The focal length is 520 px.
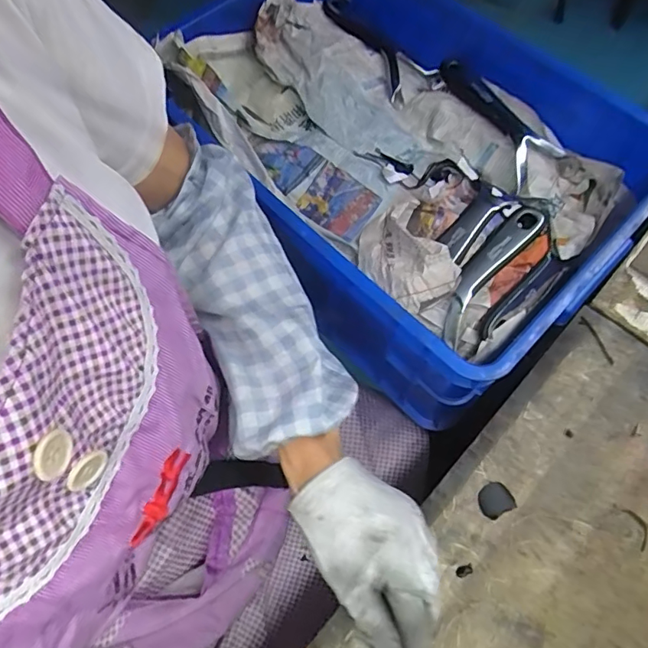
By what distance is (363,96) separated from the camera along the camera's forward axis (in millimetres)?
603

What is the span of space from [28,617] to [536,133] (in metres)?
0.61

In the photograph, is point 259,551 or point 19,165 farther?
point 259,551

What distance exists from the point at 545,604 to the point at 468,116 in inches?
19.65

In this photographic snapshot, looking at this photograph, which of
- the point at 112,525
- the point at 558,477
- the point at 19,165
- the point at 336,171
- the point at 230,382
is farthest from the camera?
the point at 336,171

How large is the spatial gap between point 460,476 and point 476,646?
111mm

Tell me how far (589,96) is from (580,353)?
27.8cm

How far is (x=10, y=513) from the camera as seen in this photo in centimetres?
20.9

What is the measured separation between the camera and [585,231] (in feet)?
1.78

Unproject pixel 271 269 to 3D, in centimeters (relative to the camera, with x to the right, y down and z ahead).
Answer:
(-3.8, -4.0, 38.2)

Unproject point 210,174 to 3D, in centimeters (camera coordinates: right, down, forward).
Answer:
(-8.2, -10.8, 37.3)

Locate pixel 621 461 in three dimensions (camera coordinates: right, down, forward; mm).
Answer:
(233, 107, 410)

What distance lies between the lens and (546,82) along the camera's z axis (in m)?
0.55

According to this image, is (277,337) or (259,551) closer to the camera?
(277,337)

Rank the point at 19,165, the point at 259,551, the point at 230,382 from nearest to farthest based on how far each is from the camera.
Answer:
the point at 19,165 → the point at 230,382 → the point at 259,551

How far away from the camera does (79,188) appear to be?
23.5 centimetres

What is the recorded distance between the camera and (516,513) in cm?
39.3

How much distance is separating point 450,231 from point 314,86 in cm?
23.6

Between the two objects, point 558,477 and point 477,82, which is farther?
point 477,82

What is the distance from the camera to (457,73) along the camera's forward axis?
595mm

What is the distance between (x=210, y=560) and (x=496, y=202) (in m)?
0.44

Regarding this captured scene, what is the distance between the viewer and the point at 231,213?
0.39 m

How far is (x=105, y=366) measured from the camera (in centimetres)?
23.8
